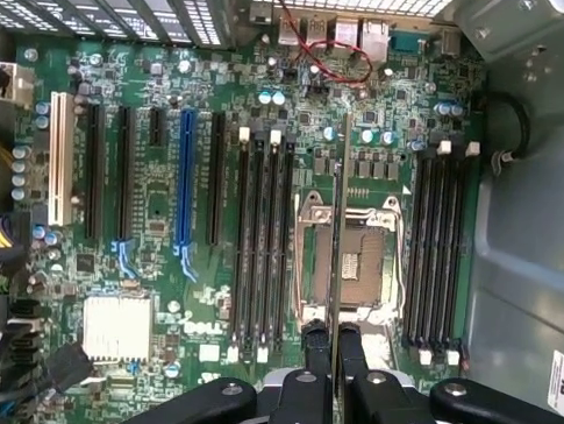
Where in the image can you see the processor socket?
(350,259)

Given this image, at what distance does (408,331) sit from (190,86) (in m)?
0.231

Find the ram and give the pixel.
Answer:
(336, 217)

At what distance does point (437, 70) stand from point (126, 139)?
21.9 cm

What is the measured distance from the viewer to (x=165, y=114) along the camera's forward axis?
312mm

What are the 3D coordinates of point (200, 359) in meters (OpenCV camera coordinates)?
(-0.058, 0.105, 0.326)

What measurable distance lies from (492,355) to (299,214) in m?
0.159

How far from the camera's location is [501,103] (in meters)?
0.299

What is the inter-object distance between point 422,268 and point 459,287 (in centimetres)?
3.3

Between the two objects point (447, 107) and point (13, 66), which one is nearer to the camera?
point (13, 66)

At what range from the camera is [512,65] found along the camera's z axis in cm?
28.4

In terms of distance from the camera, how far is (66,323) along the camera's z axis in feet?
1.057

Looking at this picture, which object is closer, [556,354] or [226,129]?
[556,354]

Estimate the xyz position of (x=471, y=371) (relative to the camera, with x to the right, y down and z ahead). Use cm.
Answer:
(13.5, 11.3, 32.0)

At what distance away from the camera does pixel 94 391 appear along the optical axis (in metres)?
0.326

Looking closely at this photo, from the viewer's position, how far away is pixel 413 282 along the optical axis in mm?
326

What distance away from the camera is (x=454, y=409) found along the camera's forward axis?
97 mm

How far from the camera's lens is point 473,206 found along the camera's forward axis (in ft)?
1.073

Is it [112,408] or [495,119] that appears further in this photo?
[112,408]
